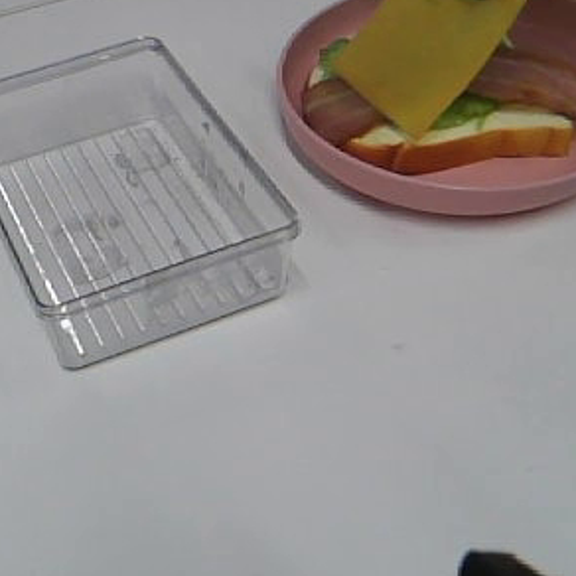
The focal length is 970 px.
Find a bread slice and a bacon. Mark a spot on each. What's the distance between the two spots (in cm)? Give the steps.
Bread slice: pixel (513, 131), depth ≈ 53.7 cm
Bacon: pixel (517, 75), depth ≈ 55.2 cm
Difference in the image plane ≈ 3.6 cm
Depth difference = 55.2 - 53.7 = 1.5 cm
Distance = √(difference in the image plane² + depth difference²) = √(3.6² + 1.5²) = 3.9 cm
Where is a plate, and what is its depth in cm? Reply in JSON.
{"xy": [561, 26], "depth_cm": 60.0}
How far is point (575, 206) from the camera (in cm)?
52.7
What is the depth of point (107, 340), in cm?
47.5
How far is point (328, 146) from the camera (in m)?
0.531
